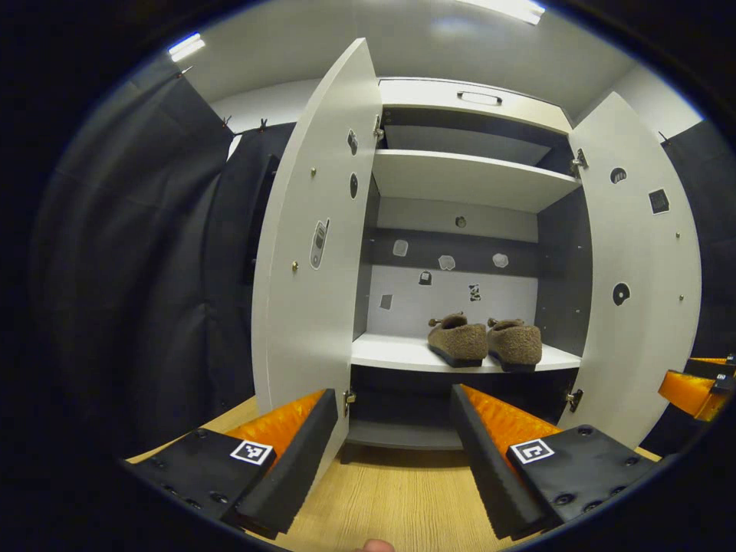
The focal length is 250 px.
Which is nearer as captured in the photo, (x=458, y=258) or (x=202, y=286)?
(x=458, y=258)

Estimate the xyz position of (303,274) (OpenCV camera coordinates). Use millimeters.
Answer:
(-60, -2, 222)

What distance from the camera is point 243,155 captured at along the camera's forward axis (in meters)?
1.03

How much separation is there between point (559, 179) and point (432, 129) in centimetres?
36.4

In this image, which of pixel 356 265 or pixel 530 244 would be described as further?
pixel 530 244

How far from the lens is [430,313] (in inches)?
25.63

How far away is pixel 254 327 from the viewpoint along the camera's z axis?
164 mm

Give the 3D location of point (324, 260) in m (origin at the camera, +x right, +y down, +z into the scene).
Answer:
(-0.049, -0.020, 0.272)

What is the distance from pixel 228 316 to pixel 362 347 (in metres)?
0.80

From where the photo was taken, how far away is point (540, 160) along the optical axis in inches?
21.26

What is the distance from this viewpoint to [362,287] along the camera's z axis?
57.0cm

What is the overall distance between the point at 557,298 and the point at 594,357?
0.23 metres

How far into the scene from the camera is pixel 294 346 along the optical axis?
8.19 inches

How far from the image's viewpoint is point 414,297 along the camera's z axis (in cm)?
65.7

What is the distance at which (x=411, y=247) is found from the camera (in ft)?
2.17

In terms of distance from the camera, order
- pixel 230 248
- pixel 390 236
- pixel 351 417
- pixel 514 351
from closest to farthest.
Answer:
1. pixel 514 351
2. pixel 351 417
3. pixel 390 236
4. pixel 230 248

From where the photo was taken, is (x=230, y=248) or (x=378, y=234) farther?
(x=230, y=248)

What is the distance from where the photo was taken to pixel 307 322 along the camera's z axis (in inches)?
9.23

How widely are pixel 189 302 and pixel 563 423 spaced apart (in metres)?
1.30

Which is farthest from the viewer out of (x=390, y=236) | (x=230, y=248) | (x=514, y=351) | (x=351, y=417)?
(x=230, y=248)

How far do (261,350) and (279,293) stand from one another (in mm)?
52

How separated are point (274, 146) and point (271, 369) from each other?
1304mm

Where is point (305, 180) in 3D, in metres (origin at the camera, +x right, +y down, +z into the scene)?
(-0.057, -0.096, 0.198)
